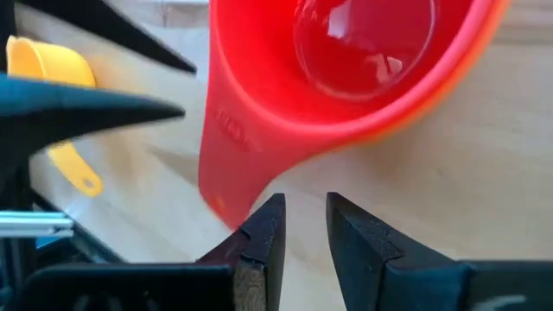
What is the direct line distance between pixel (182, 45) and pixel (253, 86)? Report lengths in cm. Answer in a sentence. Measured point to point, pixel (182, 45) and pixel (253, 86) are 11.2cm apart.
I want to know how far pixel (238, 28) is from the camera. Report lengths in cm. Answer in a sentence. The camera is separated from pixel (238, 28) by 10.3cm.
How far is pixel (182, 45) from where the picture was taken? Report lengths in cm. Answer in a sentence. The distance between the lens and pixel (182, 45) is 18.4cm.
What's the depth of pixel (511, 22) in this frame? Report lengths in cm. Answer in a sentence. The distance between the lens and pixel (511, 22) is 9.9cm.
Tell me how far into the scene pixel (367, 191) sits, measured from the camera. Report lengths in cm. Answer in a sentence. Seen from the camera, pixel (367, 191) lies at a depth of 13.6cm.
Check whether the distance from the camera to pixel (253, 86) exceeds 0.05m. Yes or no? Yes.
